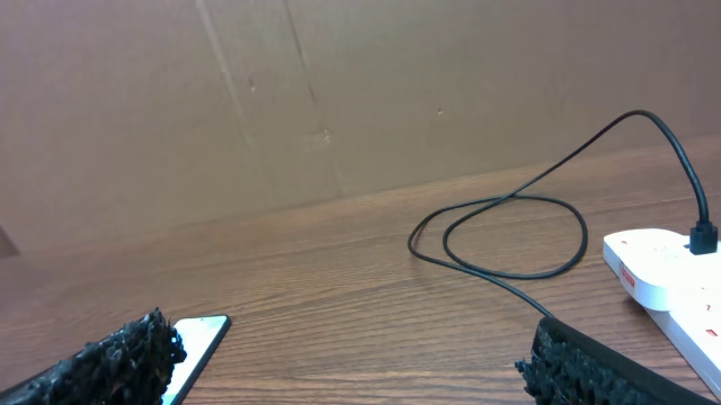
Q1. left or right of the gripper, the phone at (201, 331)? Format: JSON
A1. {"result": "left"}

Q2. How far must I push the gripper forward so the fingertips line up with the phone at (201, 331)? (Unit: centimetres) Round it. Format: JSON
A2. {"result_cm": 24}

